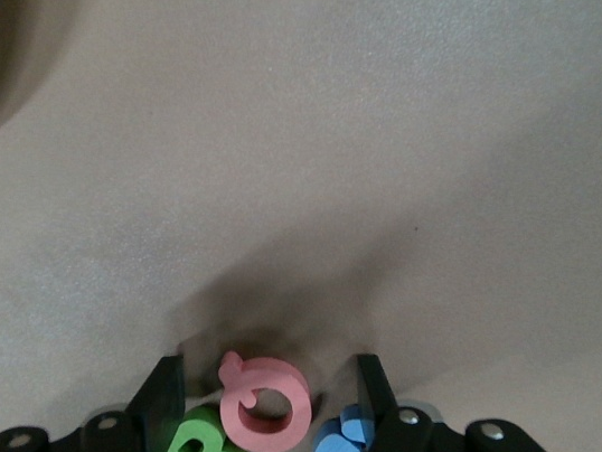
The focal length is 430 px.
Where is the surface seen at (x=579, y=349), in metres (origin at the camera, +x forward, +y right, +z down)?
(0.151, 0.097, 0.043)

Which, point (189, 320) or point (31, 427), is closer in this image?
point (31, 427)

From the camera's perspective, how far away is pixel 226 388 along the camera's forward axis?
0.150 meters

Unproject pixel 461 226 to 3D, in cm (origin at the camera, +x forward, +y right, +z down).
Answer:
(14.6, 5.4, 0.0)

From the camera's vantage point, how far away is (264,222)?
5.82 inches

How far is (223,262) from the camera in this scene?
151mm

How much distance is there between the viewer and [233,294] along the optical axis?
152 mm

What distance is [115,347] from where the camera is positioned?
157 millimetres

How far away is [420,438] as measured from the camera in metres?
0.104

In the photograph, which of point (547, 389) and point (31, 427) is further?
point (547, 389)

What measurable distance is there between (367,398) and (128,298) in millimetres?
89

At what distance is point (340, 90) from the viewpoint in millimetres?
140

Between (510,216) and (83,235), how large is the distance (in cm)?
14.7

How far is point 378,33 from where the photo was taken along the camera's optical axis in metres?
0.136

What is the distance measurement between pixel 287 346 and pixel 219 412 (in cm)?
3.6

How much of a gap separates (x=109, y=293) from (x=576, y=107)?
17.0cm

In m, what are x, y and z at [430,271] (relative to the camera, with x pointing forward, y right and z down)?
(0.149, 0.044, 0.015)

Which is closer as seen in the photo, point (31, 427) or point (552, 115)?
point (31, 427)

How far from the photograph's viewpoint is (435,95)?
139mm

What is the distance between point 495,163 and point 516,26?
43 millimetres

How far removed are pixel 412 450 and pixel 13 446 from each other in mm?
92
